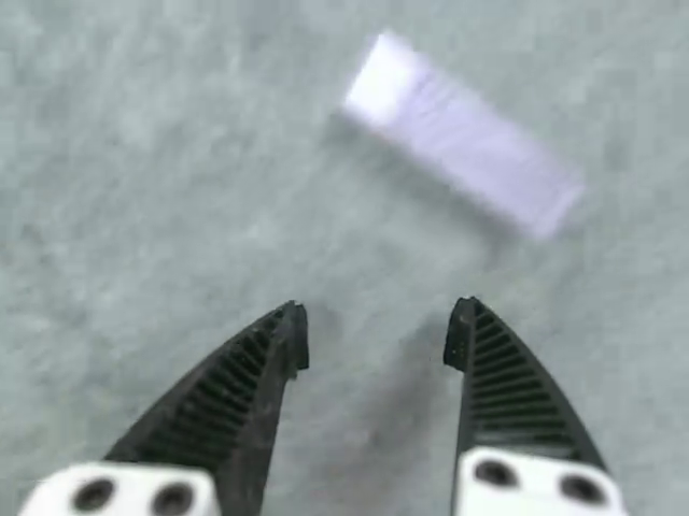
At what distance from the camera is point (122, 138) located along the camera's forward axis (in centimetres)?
11.0

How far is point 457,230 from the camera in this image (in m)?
0.128

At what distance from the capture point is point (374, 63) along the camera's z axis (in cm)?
11.5

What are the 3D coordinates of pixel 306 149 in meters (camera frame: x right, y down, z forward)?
(-0.008, -0.025, 0.117)

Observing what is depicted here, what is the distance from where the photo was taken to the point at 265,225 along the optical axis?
0.120m

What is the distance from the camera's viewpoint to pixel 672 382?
0.498 feet

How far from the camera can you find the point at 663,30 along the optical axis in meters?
0.122

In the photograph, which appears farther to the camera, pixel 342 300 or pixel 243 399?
pixel 342 300

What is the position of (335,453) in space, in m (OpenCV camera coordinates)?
(-0.001, 0.057, 0.140)

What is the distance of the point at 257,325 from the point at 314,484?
55mm

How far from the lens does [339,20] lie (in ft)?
0.364

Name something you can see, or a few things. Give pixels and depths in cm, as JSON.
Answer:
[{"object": "lavender box", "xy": [463, 133], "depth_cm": 12.2}]

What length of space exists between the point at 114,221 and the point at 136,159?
0.016 m

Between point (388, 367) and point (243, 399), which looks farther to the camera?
point (388, 367)

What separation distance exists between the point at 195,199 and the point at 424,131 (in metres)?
0.058

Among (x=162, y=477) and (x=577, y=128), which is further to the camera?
(x=577, y=128)

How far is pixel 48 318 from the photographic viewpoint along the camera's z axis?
118 millimetres
